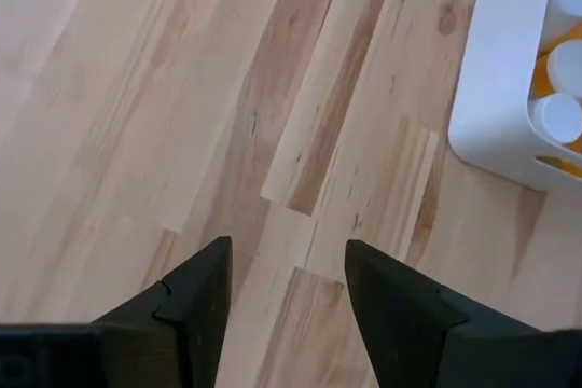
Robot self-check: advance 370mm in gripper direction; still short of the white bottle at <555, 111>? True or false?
false
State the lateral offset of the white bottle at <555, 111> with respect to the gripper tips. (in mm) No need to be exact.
right by 196
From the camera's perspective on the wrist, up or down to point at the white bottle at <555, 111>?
up
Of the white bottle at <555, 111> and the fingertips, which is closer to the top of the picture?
the white bottle at <555, 111>
